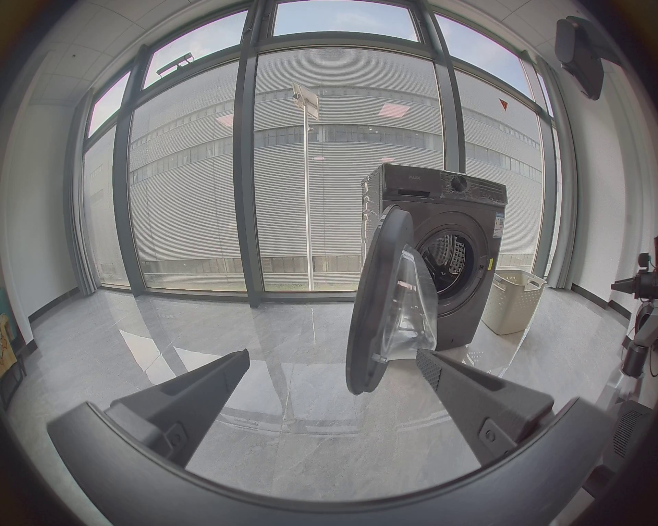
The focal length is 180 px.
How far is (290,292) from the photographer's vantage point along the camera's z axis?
137.9 cm

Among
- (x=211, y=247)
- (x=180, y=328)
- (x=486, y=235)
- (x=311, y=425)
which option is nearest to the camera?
(x=311, y=425)

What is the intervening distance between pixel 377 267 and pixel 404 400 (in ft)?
2.140

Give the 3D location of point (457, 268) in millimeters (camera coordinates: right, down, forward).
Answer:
(619, 26, 739)

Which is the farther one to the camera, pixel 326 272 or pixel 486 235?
pixel 326 272

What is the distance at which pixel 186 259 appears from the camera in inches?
51.21

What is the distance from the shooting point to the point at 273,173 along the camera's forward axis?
1.130 meters

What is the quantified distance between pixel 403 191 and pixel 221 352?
3.672 ft

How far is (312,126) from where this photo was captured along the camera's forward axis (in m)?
1.022

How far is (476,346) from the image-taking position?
0.756 meters

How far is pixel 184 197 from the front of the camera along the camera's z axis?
44.73 inches

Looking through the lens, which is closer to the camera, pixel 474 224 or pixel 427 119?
pixel 474 224

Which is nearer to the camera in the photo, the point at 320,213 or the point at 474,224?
the point at 474,224

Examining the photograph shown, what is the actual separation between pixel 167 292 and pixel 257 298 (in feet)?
3.378

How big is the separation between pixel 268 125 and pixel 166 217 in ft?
3.754

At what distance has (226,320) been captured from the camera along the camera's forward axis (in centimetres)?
109.1

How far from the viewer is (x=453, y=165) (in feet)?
3.266

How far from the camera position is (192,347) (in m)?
0.808

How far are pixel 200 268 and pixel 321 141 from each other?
4.536ft

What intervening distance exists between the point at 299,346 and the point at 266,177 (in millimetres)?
1109

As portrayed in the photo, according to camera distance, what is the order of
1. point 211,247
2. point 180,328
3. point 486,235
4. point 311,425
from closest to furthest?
1. point 311,425
2. point 486,235
3. point 180,328
4. point 211,247

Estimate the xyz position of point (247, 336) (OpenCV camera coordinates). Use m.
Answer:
(-0.473, 0.434, 0.946)

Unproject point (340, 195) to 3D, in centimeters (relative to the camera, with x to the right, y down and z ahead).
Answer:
(8.0, -46.0, 117.2)
